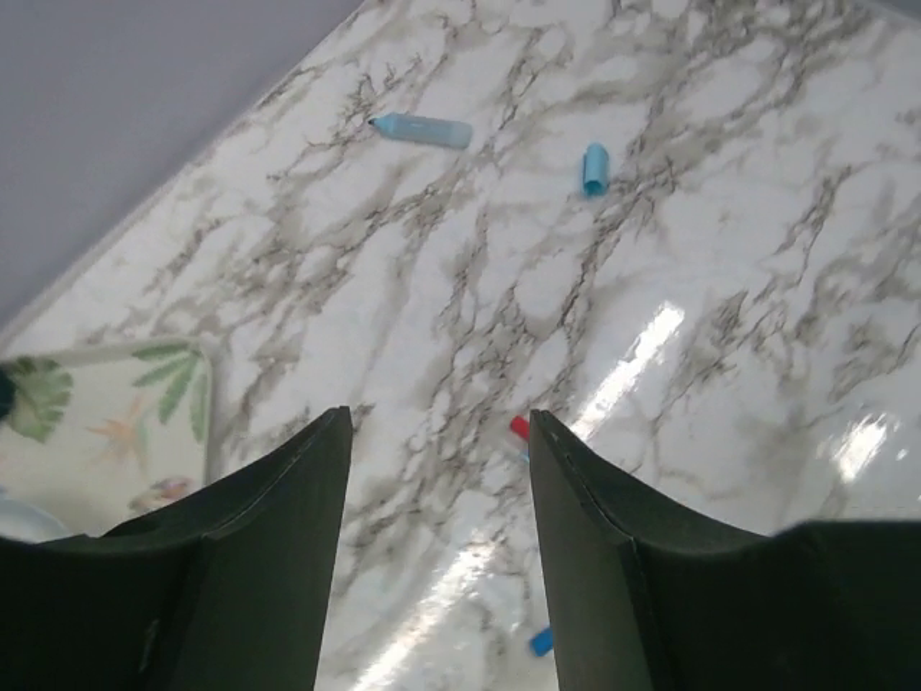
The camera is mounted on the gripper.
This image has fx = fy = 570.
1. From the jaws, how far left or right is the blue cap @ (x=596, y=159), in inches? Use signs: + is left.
-4.7
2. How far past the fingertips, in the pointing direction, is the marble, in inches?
8.6
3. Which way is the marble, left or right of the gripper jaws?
right
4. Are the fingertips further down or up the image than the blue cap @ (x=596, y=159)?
down
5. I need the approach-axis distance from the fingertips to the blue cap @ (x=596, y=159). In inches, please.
13.8
